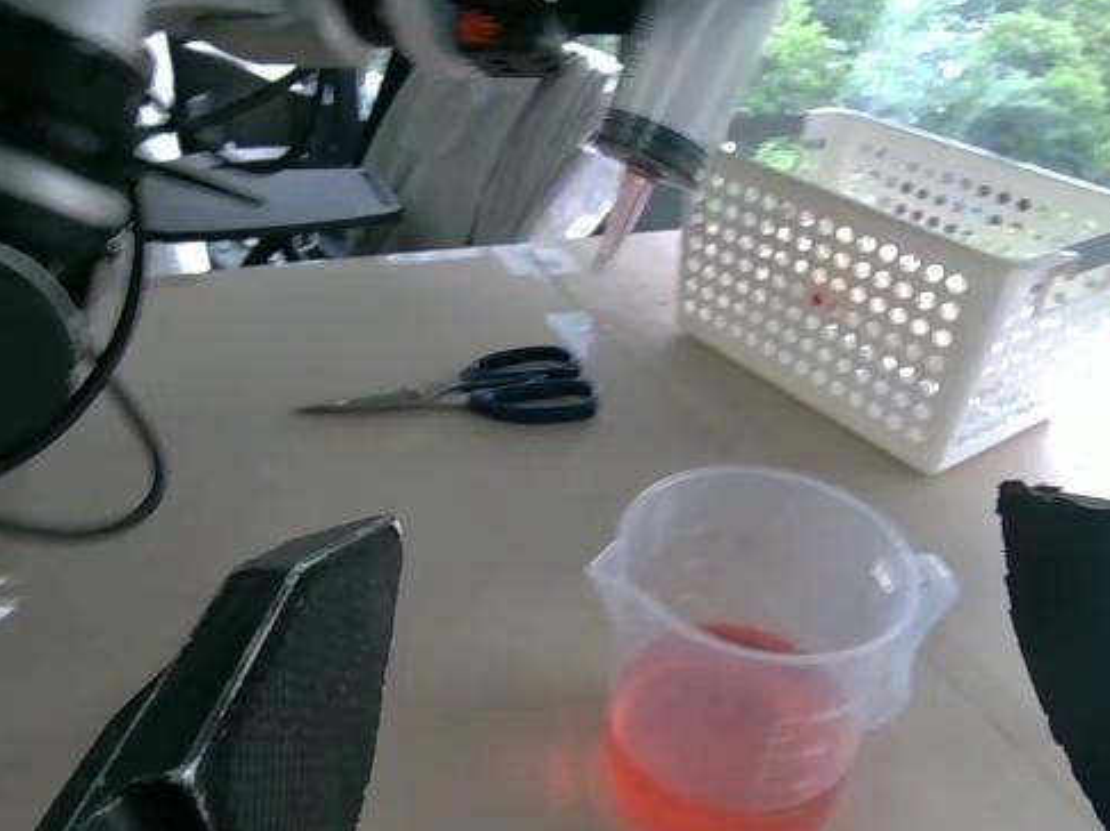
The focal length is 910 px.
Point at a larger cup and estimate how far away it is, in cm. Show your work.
Pixel: (770, 608)
Opposite edges: (624, 814), (843, 494)
Size in pixels = sqrt((843 - 624)**2 + (814 - 494)**2) = 388 px
Real size ~ 13.5 cm
Distance = focal length * real size / size in pixels = 910 * 13.5 / 388 = 31.7 cm
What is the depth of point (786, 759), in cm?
27.8
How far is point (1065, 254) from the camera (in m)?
0.436
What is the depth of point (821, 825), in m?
0.311
